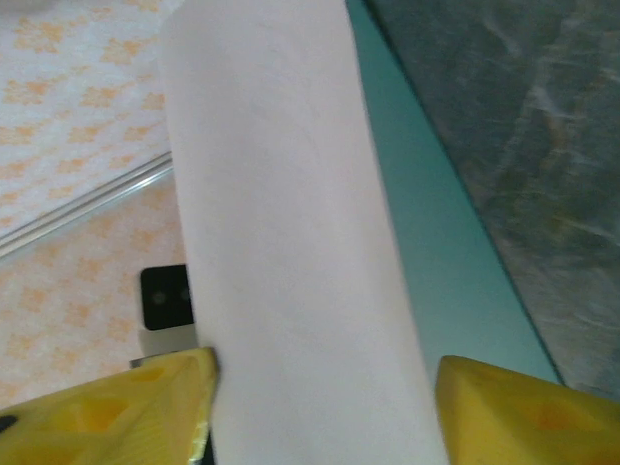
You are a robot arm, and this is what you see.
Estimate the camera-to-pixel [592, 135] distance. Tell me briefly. The camera is 72 mm from pixel [592, 135].
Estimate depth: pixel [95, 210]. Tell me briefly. Approximately 817 mm.
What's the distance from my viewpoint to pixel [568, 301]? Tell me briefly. Somewhere near 105 mm.
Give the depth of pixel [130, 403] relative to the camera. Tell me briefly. That's 69 mm.
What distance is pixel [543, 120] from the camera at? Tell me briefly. 81 mm or so.
